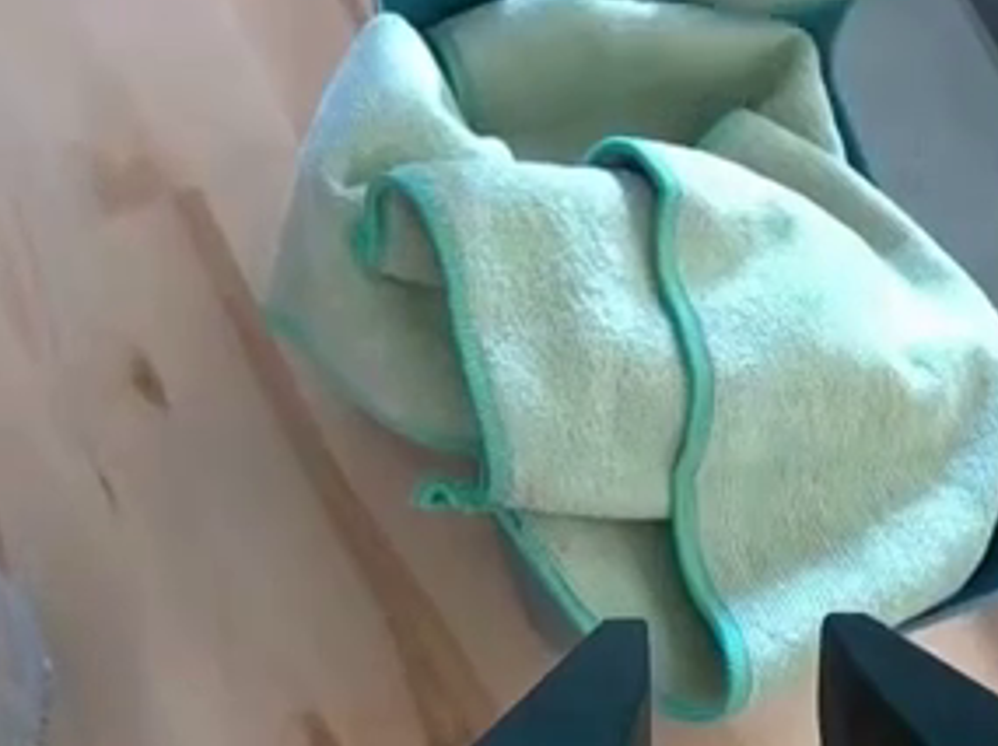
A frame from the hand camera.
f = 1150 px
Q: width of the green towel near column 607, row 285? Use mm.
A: About 234 mm
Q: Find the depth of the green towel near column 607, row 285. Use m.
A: About 0.291 m
